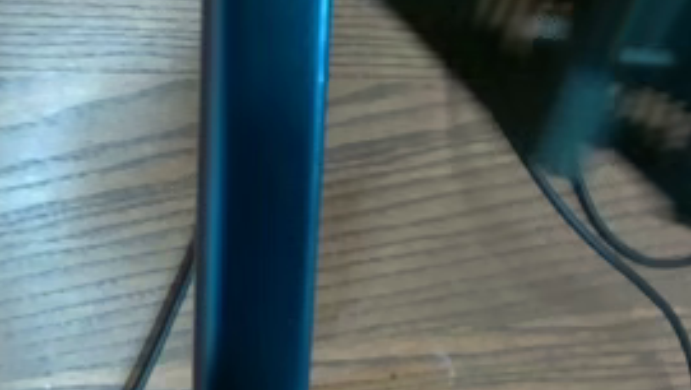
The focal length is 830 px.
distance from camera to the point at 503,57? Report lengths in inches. 6.8 in
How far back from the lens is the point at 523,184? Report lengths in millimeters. 440 mm
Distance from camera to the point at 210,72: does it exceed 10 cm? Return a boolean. False
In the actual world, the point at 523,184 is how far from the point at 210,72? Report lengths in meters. 0.390 m
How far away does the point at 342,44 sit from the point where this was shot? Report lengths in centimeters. 39.1 cm
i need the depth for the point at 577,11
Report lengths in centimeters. 16.2 cm
